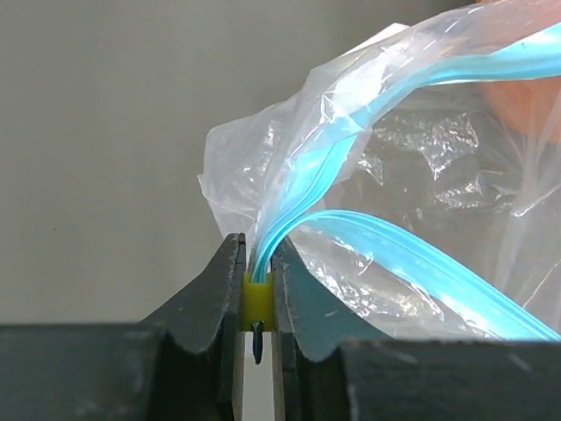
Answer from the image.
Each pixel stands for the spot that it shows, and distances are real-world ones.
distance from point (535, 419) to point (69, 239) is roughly 358 mm
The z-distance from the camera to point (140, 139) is 342 mm.
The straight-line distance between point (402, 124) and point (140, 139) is 191 mm.
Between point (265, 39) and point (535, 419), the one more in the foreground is point (535, 419).
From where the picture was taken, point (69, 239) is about 344 mm away.
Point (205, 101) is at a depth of 340 mm.
